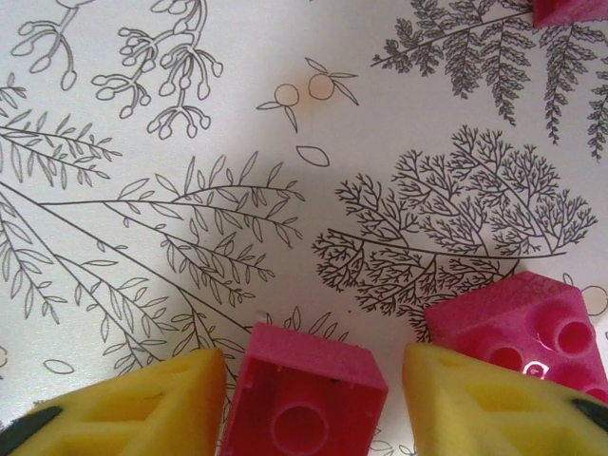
- camera range to the upside-down pink brick located at (304, 394): 81 millimetres
- distance from camera to the point at (39, 108): 93 millimetres
- the point at (591, 274) range from camera: 102 millimetres
- measured depth of the point at (403, 236): 99 millimetres
- the point at (456, 31) distance from lens: 95 millimetres
